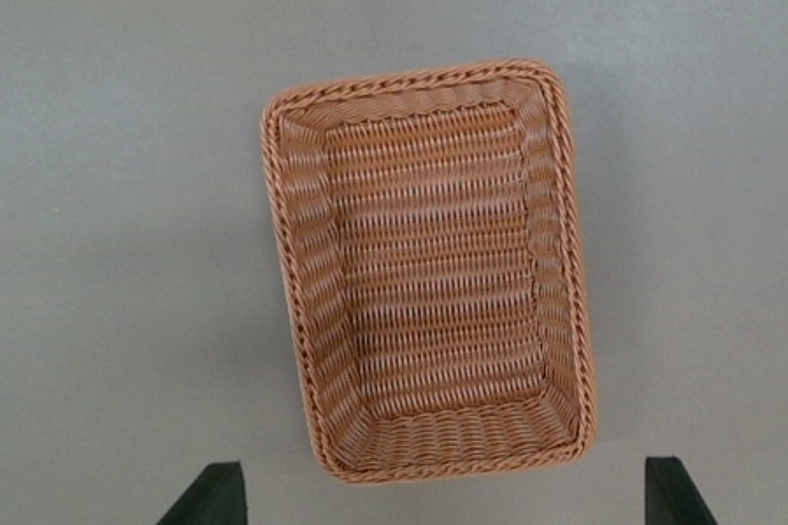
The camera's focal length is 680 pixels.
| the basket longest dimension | 34 cm |
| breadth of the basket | 24 cm |
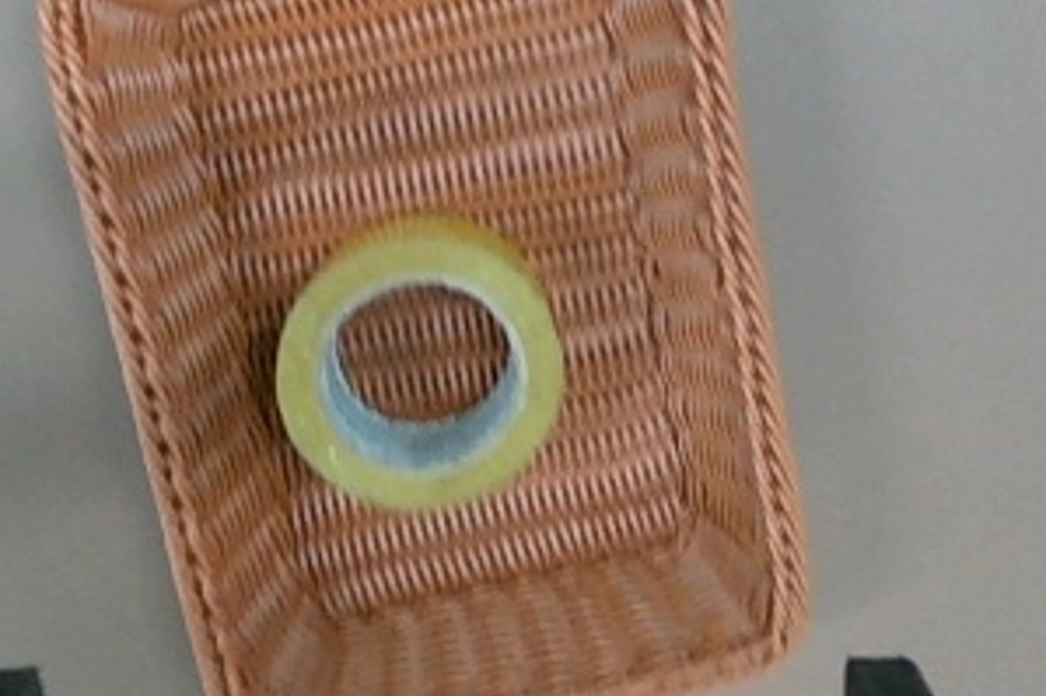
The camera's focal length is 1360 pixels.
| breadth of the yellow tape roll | 11 cm |
